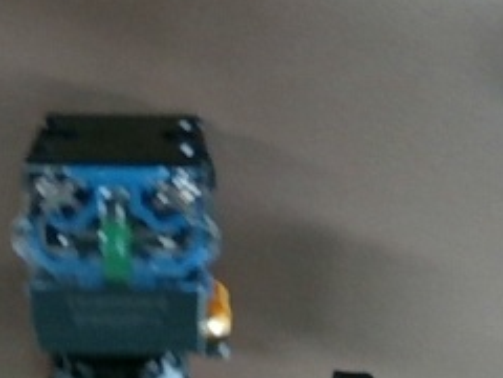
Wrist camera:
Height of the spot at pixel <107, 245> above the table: 2.9cm
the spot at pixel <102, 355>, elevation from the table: 2.6cm
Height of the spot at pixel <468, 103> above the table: 0.0cm
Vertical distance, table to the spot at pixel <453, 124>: 0.0cm
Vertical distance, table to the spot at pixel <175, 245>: 2.8cm
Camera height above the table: 15.7cm
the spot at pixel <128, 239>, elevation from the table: 2.9cm
